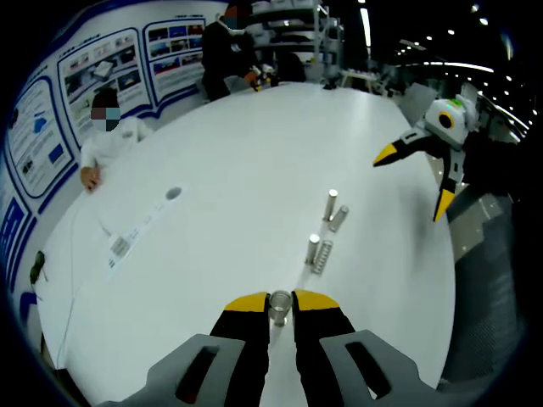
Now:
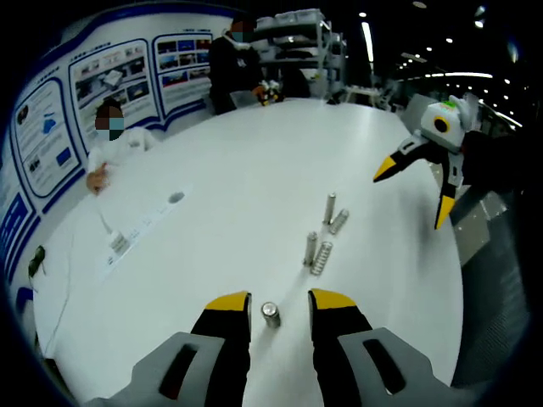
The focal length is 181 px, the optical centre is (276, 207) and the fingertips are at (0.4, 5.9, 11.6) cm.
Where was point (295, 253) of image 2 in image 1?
[296, 252]
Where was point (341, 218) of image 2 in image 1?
[340, 214]
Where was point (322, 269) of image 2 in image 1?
[323, 267]
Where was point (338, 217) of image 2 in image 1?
[338, 214]
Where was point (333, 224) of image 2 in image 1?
[333, 221]
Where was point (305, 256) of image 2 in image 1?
[307, 255]
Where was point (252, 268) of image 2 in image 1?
[254, 268]
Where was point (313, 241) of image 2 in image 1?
[315, 244]
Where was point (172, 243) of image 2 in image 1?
[173, 243]
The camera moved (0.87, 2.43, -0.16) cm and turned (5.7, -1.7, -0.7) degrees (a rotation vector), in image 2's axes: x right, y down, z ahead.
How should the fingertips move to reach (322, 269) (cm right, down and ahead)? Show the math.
Same point in image 1: (323, 267)
Lens distortion: small
Without the rotation = (323, 267) rotated by (-5.7, 1.7, 0.7) degrees = (330, 289)
Parallax in y = 289 - 269 = 20 px
Pixels from centre = 289 - 207 = 82 px
Depth = (focal length * move down - pixels from centre * move ahead) / parallax = (181 * 2.43 - 82 * (-0.16)) / 20 = (439.83 - (-13.12)) / 20 = 452.95 / 20 = 22.6 cm
Right of the camera ≈ 6.2 cm
Down from the camera ≈ 8.2 cm
From the fingertips = (right, down, depth) - fingertips = (6.2, 8.2, 22.6) - (0.4, 5.9, 11.6) = (5.8, 2.3, 11.0) cm
Is that point where the fingertips would close? no
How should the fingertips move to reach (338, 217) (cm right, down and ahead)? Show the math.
Same point in image 1: (338, 214)
Lens distortion: small
Without the rotation = (338, 214) rotated by (-5.7, 1.7, 0.7) degrees = (344, 233)
Parallax in y = 233 - 217 = 16 px
Pixels from centre = 233 - 207 = 26 px
Depth = (focal length * move down - pixels from centre * move ahead) / parallax = (181 * 2.43 - 26 * (-0.16)) / 16 = (439.83 - (-4.16)) / 16 = 443.99 / 16 = 27.7 cm
Right of the camera ≈ 10.1 cm
Down from the camera ≈ 1.5 cm
From the fingertips = (right, down, depth) - fingertips = (10.1, 1.5, 27.7) - (0.4, 5.9, 11.6) = (9.7, -4.4, 16.1) cm
Is that point where the fingertips would close? no
